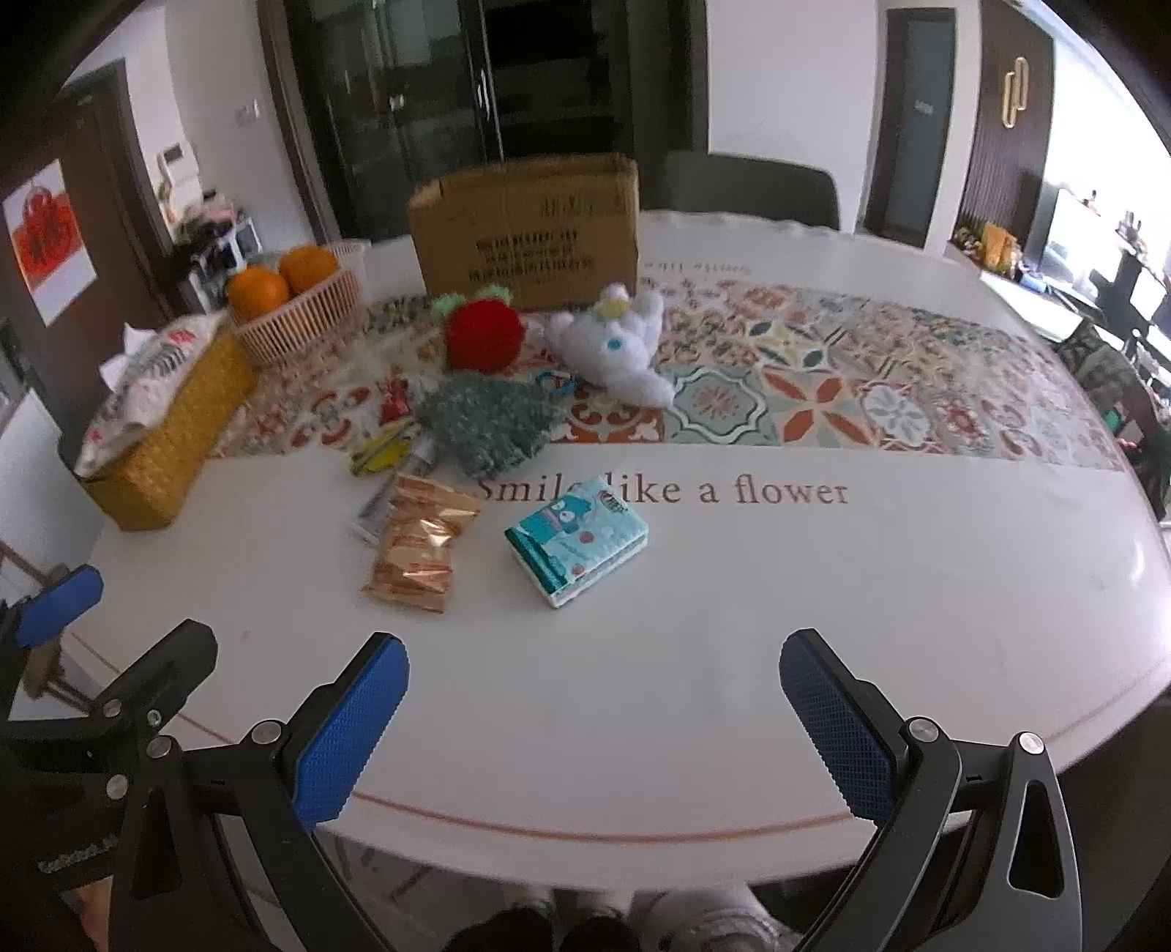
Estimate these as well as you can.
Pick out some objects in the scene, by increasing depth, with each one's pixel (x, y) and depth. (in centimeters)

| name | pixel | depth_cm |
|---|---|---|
| blue tissue pack | [566, 546] | 25.8 |
| copper foil snack packet | [413, 565] | 25.9 |
| gray-green plush toy | [491, 426] | 31.8 |
| white plush toy | [612, 345] | 34.2 |
| red plush toy | [484, 335] | 37.3 |
| cardboard box | [554, 231] | 39.0 |
| orange fruit | [256, 291] | 40.4 |
| orange fruit | [304, 267] | 42.9 |
| white plastic basket | [289, 330] | 45.7 |
| dark gray chair | [692, 181] | 67.4 |

